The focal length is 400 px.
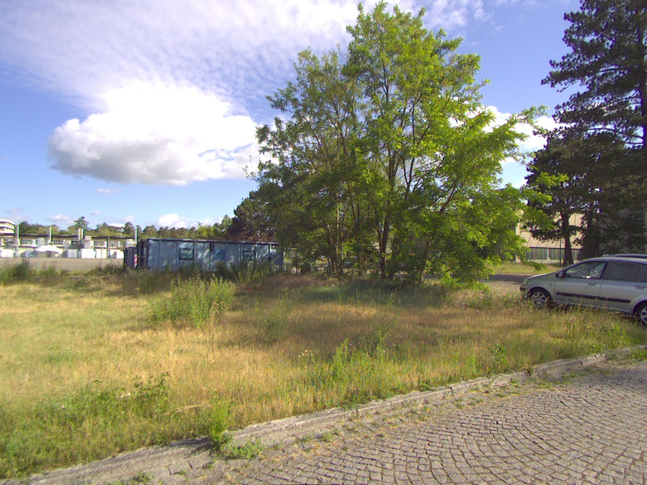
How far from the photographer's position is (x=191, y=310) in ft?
23.8

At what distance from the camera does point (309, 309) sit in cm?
950

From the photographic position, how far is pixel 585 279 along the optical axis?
10.2 metres

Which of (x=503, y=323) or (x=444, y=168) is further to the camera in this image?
(x=444, y=168)

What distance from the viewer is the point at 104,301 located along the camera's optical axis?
33.0ft

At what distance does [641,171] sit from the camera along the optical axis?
82.7 ft

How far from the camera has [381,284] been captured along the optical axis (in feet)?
42.1

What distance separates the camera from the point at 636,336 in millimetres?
7666

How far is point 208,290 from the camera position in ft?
27.5

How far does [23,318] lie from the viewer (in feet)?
26.7

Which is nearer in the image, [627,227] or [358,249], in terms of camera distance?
[358,249]

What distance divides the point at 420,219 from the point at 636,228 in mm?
50280

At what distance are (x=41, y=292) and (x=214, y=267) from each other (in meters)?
6.32

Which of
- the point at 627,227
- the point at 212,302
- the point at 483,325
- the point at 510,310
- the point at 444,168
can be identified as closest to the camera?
the point at 212,302

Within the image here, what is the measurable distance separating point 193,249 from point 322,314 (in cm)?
1045

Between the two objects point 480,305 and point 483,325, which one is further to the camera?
point 480,305

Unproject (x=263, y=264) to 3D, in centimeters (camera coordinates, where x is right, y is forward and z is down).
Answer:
(-254, 1654, 87)

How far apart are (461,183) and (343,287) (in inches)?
181

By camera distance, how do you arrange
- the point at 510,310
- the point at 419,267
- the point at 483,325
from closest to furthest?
the point at 483,325
the point at 510,310
the point at 419,267

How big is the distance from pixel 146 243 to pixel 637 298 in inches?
644

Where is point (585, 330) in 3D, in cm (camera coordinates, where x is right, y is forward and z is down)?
(477, 741, 153)

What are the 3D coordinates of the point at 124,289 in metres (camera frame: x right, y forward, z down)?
(-6.23, 12.22, 1.42)

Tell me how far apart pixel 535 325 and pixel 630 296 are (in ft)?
11.1
